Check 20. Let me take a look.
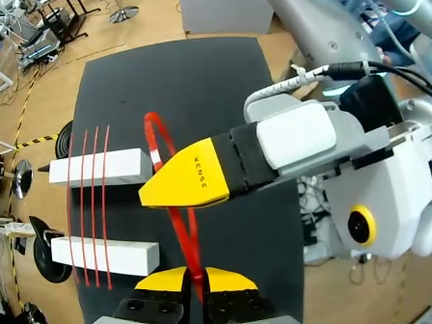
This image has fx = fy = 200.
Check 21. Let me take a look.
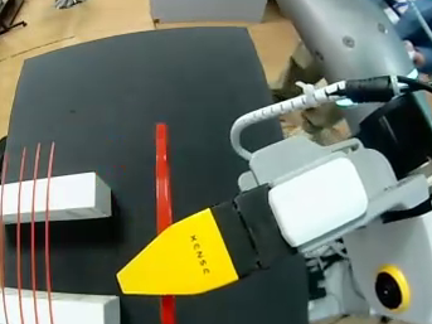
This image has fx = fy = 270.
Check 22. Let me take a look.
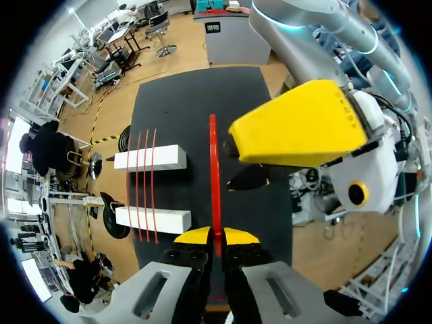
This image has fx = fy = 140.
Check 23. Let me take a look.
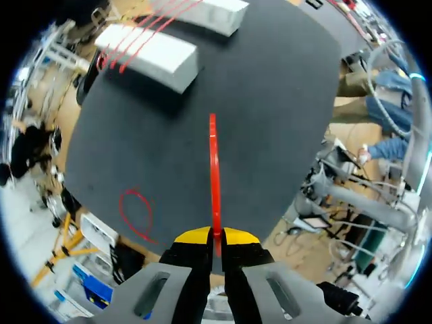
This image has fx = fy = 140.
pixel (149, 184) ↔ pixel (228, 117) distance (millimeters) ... 242
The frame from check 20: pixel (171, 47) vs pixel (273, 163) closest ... pixel (273, 163)
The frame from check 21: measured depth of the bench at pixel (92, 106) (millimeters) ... 597
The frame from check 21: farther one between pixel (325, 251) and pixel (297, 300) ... pixel (325, 251)
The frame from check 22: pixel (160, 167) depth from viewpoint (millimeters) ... 489
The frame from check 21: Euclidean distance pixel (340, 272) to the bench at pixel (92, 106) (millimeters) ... 1229
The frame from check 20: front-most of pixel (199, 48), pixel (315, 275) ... pixel (199, 48)
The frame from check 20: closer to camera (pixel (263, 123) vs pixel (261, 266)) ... pixel (263, 123)
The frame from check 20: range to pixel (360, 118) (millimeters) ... 114
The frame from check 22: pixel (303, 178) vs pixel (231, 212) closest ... pixel (231, 212)
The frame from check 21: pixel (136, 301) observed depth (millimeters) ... 453
